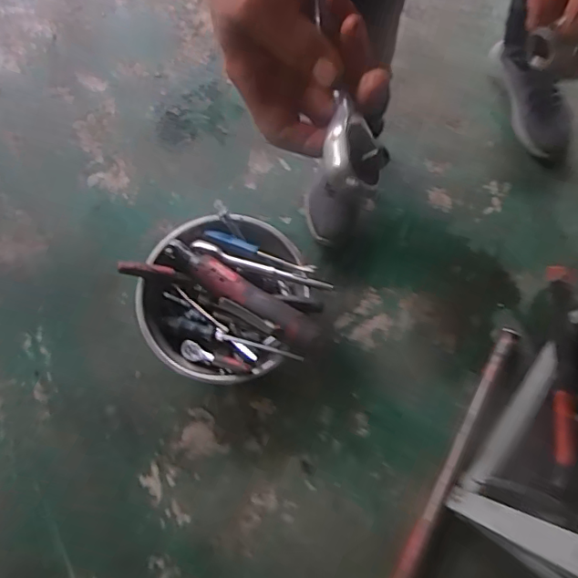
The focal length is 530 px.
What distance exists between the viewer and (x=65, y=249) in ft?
3.08

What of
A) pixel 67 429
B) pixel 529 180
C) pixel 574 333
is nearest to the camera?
pixel 574 333

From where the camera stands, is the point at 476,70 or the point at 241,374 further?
the point at 476,70

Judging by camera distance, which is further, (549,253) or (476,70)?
(476,70)

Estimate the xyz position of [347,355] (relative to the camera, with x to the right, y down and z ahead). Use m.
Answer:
(0.101, 0.113, 0.910)

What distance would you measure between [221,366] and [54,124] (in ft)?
1.95

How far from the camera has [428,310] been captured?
3.035 ft

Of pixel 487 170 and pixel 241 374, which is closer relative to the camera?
pixel 241 374

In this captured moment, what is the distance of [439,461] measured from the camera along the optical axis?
834 millimetres

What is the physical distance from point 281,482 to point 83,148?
70.7 cm

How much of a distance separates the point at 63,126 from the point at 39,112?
0.06m

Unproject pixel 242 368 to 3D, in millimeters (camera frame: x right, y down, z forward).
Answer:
(-71, 121, 816)

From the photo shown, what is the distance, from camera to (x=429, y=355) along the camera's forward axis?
35.52 inches

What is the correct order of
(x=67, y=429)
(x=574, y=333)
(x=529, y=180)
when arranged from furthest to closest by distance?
(x=529, y=180) > (x=67, y=429) > (x=574, y=333)

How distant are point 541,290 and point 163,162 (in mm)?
724

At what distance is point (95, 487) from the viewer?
0.83 meters

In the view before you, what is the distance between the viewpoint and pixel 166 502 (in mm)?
827

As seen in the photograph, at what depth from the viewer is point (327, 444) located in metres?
0.86

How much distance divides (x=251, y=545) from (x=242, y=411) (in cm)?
19.5

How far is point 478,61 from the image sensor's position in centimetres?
106.4

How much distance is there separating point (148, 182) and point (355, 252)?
0.41m

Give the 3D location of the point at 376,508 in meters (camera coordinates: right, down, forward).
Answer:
(0.136, 0.337, 0.828)

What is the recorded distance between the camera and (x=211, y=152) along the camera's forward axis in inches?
40.18
